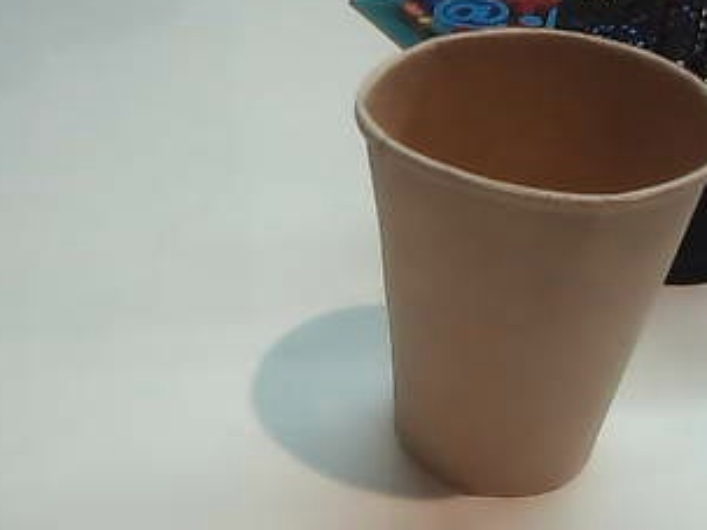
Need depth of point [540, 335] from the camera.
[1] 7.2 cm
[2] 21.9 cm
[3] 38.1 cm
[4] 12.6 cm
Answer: 2
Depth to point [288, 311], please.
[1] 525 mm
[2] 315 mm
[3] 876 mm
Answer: 2
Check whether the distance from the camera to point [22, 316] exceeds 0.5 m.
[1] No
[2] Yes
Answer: 1
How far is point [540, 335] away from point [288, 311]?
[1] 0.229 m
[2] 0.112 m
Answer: 2
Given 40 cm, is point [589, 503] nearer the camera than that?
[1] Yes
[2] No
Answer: 1
